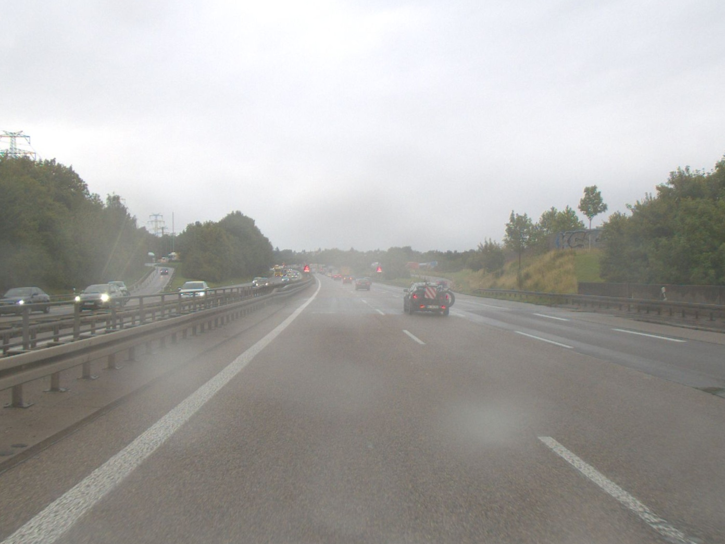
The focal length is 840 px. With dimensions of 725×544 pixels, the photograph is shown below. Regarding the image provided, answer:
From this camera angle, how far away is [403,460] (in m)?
7.31

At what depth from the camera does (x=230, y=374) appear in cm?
1361

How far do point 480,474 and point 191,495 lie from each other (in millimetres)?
2272

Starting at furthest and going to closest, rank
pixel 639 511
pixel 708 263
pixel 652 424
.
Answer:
pixel 708 263
pixel 652 424
pixel 639 511

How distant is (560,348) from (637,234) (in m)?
35.4

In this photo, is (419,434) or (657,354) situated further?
(657,354)

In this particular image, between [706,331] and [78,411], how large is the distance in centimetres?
2307

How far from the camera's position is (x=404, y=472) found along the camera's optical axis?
6.76 meters

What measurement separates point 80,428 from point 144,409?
1.51 m

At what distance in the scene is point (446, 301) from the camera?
36.6 meters

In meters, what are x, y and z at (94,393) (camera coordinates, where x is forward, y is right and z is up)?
(10.78, -3.45, -1.48)

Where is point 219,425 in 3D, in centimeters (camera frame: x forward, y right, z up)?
(899, -153, -156)

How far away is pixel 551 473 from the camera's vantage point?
22.5ft

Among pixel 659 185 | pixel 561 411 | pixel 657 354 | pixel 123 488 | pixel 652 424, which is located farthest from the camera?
pixel 659 185

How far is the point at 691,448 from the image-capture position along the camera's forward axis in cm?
797

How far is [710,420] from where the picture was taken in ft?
31.7

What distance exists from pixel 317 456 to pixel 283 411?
253cm

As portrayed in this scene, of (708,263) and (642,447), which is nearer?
(642,447)

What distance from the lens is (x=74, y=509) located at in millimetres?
5690

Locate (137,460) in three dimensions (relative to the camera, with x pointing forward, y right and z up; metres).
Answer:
(7.23, -1.94, -1.55)

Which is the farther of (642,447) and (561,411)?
(561,411)

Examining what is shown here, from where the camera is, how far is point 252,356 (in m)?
16.8

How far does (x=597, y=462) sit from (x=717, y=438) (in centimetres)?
209
